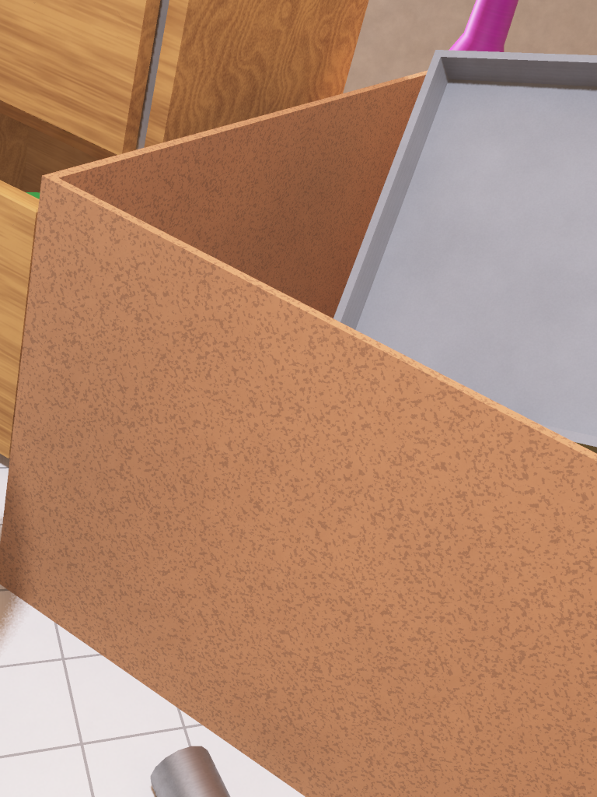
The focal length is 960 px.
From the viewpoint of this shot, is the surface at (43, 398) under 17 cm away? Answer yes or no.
no
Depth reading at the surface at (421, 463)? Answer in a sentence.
From the lens, the surface at (421, 463) is about 33.0 cm away.
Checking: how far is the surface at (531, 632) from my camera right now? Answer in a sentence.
From the viewpoint of this photo, the surface at (531, 632) is 33.4 cm away.
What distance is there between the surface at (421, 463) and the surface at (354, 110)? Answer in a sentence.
As the crow flies, the surface at (421, 463) to the surface at (354, 110) is 32.0 cm.
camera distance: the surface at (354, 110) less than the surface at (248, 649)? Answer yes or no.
no
